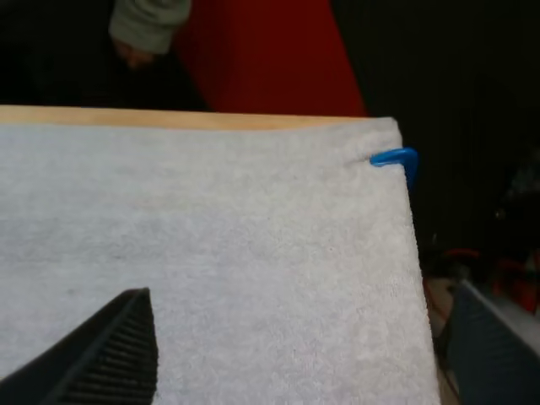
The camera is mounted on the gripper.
For this image, is the surface at [3, 199] less than 900 mm away from the camera? True or false? -> true
Which is more close to camera, the surface at [222, 295] or the surface at [245, 84]? -> the surface at [222, 295]
Kindly provide the distance between the surface at [3, 199] and the surface at [254, 304]. Use mm. -> 298 mm
Taking depth into account, what's the distance between the surface at [97, 177] and the surface at [222, 295] in mm? -> 210 mm
In this picture, how far from the camera is the surface at [97, 177] in mm? -> 575 mm
Tell me if the surface at [358, 249] is nearer to the camera than 300 mm. True or false? -> false
From this vantage point, how far off is the surface at [379, 337] in mm? -> 463 mm
Please tell me the depth of the surface at [254, 304] as seen from the camera. Use mm. -> 478 mm
